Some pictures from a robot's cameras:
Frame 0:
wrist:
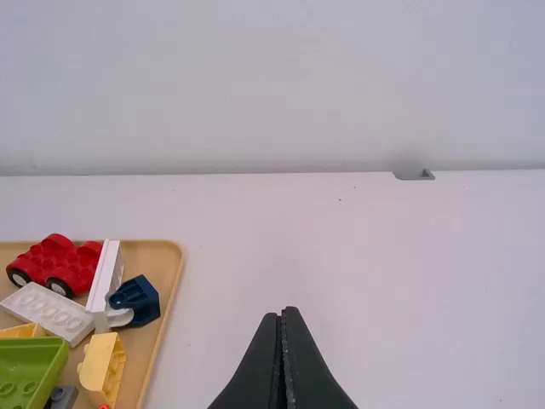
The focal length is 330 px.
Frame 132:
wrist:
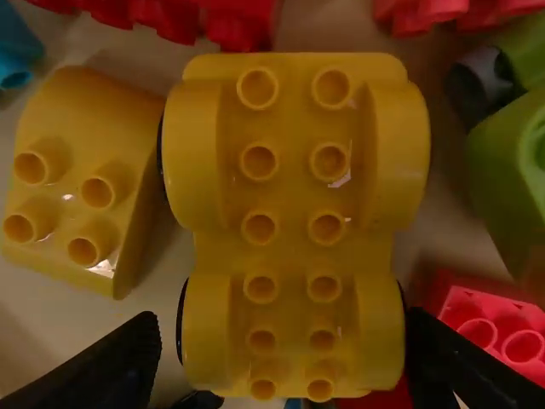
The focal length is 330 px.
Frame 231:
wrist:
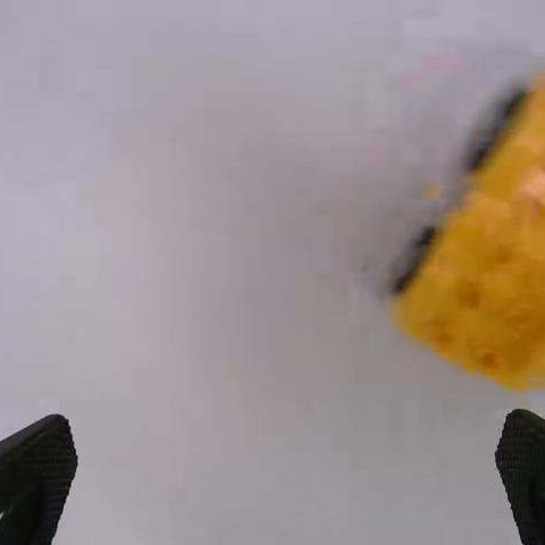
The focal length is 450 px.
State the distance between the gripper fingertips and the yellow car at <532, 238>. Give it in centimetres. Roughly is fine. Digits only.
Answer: 10
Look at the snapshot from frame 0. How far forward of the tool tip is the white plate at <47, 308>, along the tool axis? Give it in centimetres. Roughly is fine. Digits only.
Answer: 16
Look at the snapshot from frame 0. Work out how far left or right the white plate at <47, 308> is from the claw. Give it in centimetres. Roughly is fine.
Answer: left 22
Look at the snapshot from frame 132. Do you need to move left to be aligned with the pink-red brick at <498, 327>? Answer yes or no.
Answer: no
